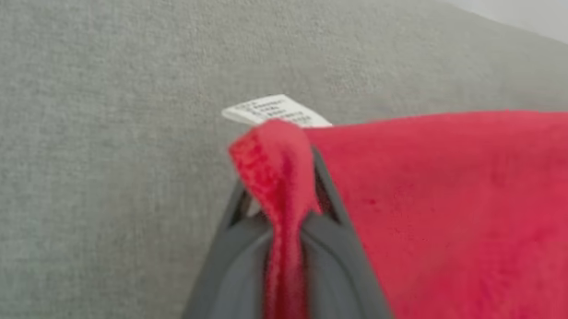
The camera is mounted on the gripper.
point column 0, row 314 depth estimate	11.7 cm
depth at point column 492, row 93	29.2 cm
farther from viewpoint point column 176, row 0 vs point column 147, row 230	point column 176, row 0
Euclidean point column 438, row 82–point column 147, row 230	19.5 cm
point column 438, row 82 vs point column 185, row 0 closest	point column 185, row 0
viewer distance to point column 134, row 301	13.4 cm
